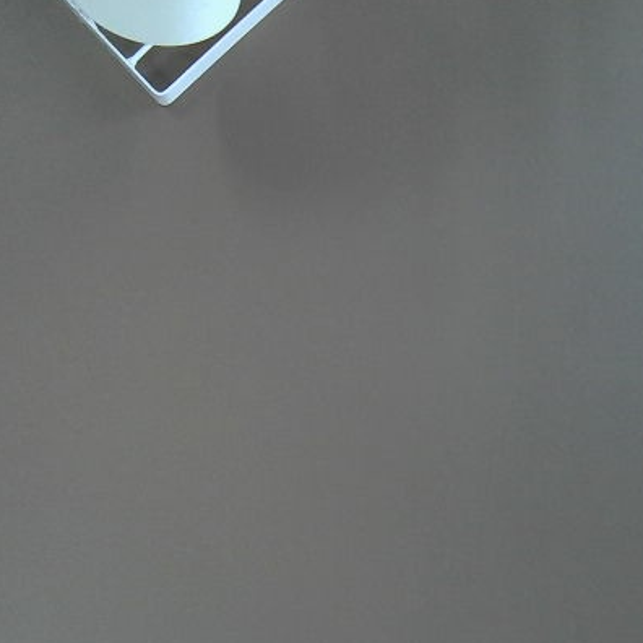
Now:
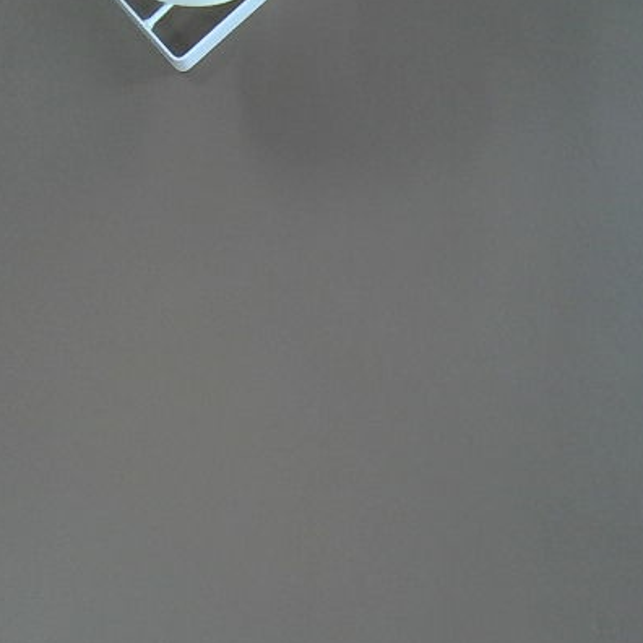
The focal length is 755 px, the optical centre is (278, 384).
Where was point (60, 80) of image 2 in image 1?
[49, 116]
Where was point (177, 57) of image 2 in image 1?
[159, 92]
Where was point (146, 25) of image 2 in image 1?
[129, 62]
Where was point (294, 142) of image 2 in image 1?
[271, 169]
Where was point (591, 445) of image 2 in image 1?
[561, 452]
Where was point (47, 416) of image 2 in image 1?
[40, 434]
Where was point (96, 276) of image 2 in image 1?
[85, 300]
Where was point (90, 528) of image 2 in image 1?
[81, 541]
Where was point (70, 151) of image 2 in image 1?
[59, 182]
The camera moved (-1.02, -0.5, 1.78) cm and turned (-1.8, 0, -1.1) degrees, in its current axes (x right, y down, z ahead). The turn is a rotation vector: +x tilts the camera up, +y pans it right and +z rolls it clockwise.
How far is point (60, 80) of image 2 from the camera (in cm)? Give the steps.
Match in image 1: (49, 116)
Lens distortion: small
Without the rotation = (49, 116) rotated by (1.8, 0, 1.1) degrees = (52, 85)
Parallax in x = 52 - 60 = -8 px, too small to triangulate
Depth ≈ 39.4 cm
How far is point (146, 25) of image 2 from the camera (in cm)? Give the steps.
Match in image 1: (129, 62)
Lens distortion: small
Without the rotation = (129, 62) rotated by (1.8, 0, 1.1) degrees = (133, 31)
Parallax in x = 133 - 146 = -13 px
Pixels from centre = 133 - 278 = -145 px
Depth = (focal length · move right - pixels from centre · move ahead) / parallax = (755 · (-1.02) - (-145) · 1.78) / (-13) = (-770.1 - (-258.1)) / (-13) = -512 / (-13) = 39.4 cm
